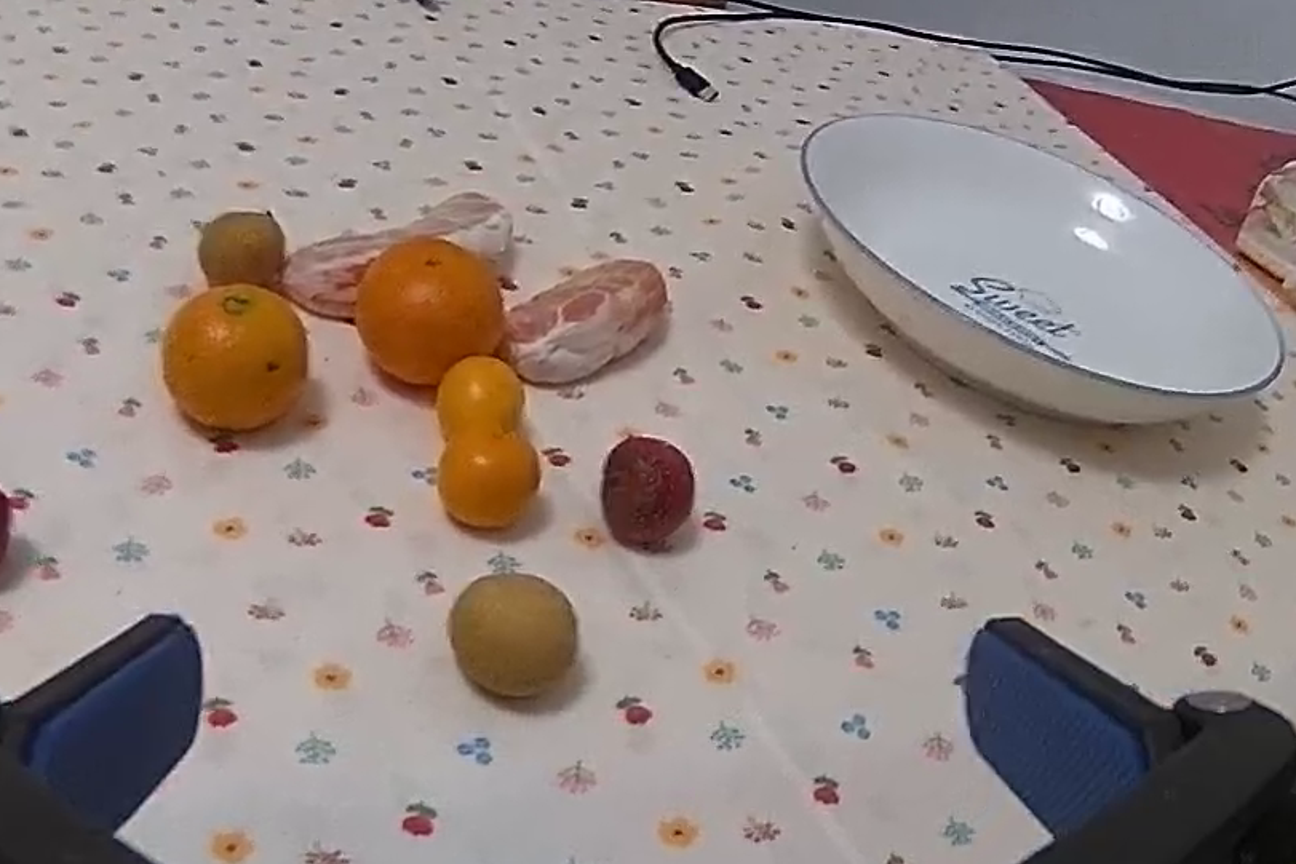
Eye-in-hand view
Q1. Should a person facing the camera turn right to look at the round fruit @ <230, 342>?
A1. yes

Q2. If you covered the right half of this photo with your hand, would most of the brown-yellow fruit @ <240, 249> still be visible?
A2. yes

Q3. Of right or left, which half of the picture contains the brown-yellow fruit @ <240, 249>?
A3. left

